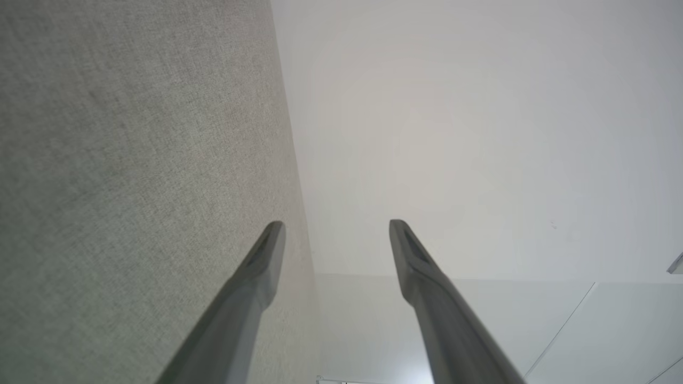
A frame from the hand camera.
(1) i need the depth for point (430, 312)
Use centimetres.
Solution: It's roughly 6.8 centimetres from the lens.
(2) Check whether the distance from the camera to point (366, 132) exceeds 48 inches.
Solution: no
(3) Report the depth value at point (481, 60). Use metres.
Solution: Somewhere near 0.481 metres.
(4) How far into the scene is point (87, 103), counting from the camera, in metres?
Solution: Looks like 0.110 metres.
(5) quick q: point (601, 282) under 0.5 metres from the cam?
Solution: no
